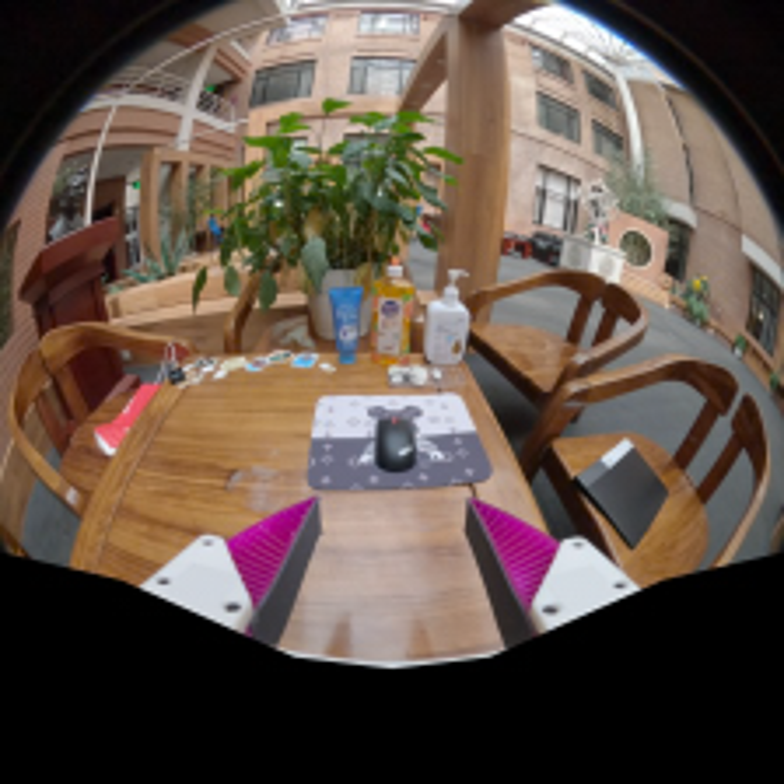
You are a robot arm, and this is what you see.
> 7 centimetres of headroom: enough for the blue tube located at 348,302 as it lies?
no
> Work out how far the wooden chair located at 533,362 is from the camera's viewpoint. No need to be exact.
105 centimetres
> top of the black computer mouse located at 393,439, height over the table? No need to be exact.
2 centimetres
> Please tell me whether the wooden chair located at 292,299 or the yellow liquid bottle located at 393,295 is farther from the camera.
the wooden chair
